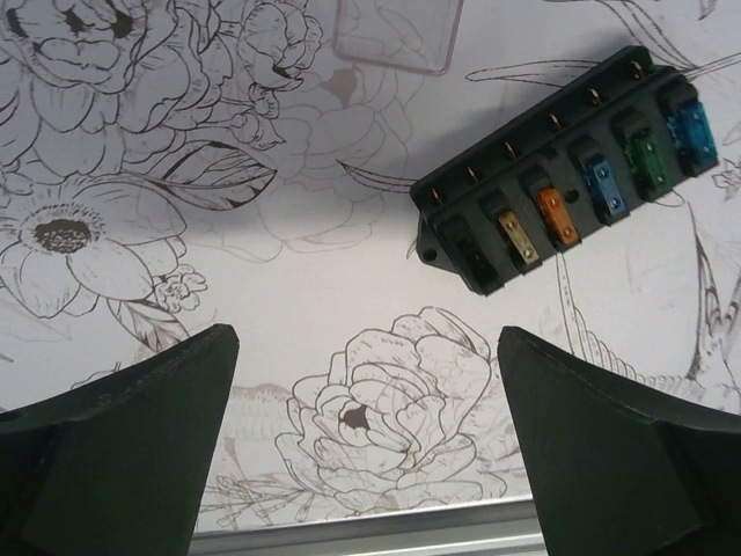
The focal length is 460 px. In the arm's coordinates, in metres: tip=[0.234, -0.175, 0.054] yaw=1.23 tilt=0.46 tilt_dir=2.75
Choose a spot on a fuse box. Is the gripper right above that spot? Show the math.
Fuse box: at (623, 133)
Going straight down, the gripper lands at: (353, 275)
Offset right in the image ≈ 0.085 m
Offset up in the image ≈ 0.062 m
Image right, in the arm's axes = (cos(yaw), sin(yaw)) = (cos(1.23), sin(1.23)) = (0.334, 0.942)
Image up, in the arm's axes = (-sin(yaw), cos(yaw)) = (-0.942, 0.334)
Move = offset right * image right + offset up * image up = 0.085 * (0.334, 0.942) + 0.062 * (-0.942, 0.334) = (-0.030, 0.101) m
Target = tip + move = (0.234, -0.175) + (-0.030, 0.101) = (0.204, -0.074) m
Distance to move = sqrt((-0.030)^2 + 0.101^2) = 0.105 m
Lined up (within 0.02 m)? 0.105 >= 0.02, so no
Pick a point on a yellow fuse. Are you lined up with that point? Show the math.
Yellow fuse: at (511, 225)
Going straight down, the gripper lands at: (353, 275)
Offset right in the image ≈ 0.053 m
Offset up in the image ≈ 0.033 m
Image right, in the arm's axes = (cos(yaw), sin(yaw)) = (cos(1.23), sin(1.23)) = (0.334, 0.942)
Image up, in the arm's axes = (-sin(yaw), cos(yaw)) = (-0.942, 0.334)
Move = offset right * image right + offset up * image up = 0.053 * (0.334, 0.942) + 0.033 * (-0.942, 0.334) = (-0.013, 0.061) m
Target = tip + move = (0.234, -0.175) + (-0.013, 0.061) = (0.221, -0.114) m
Distance to move = sqrt((-0.013)^2 + 0.061^2) = 0.062 m
Lined up (within 0.02 m)? 0.062 >= 0.02, so no
